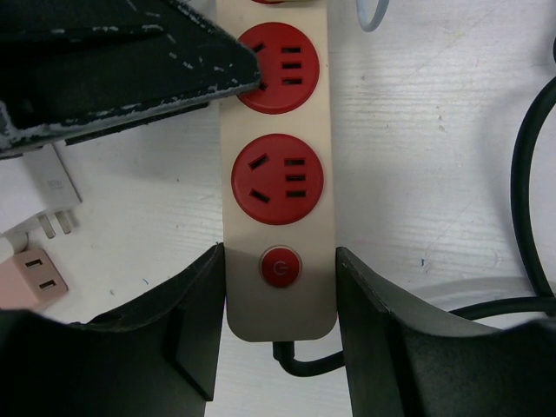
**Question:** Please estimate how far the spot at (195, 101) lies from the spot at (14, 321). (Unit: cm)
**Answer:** 9.3 cm

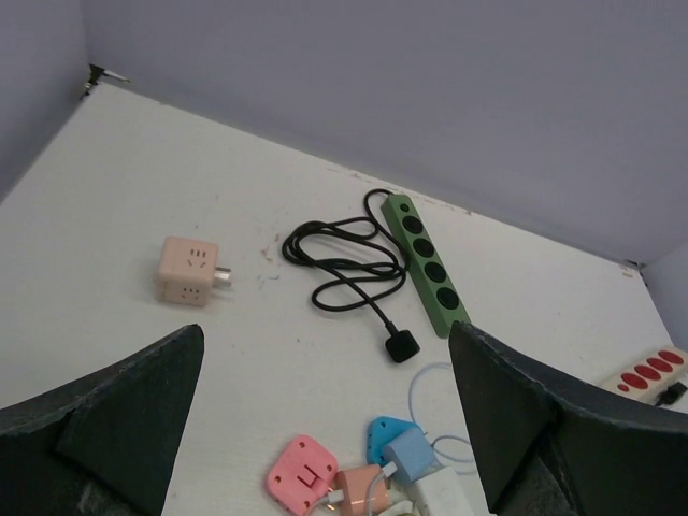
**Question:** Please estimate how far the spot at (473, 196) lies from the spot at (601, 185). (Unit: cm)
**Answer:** 23.5 cm

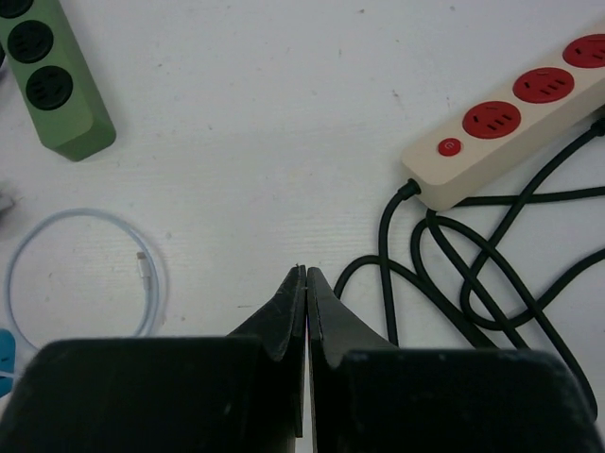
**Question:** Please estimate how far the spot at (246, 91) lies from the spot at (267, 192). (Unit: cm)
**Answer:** 8.8 cm

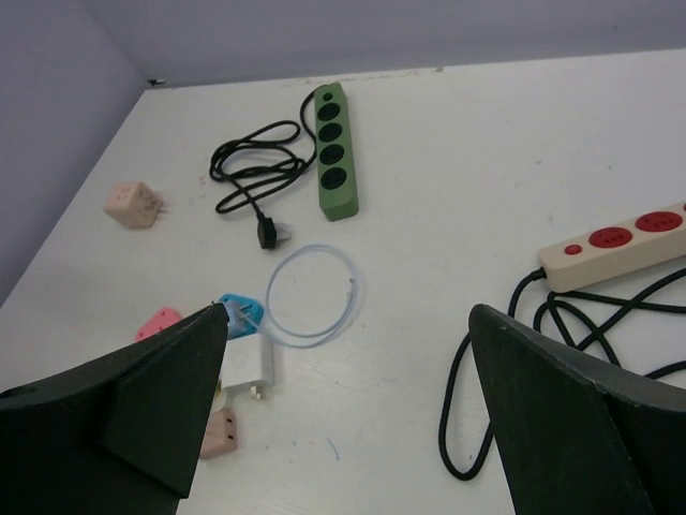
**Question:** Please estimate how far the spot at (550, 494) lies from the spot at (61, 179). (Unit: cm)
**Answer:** 96.5 cm

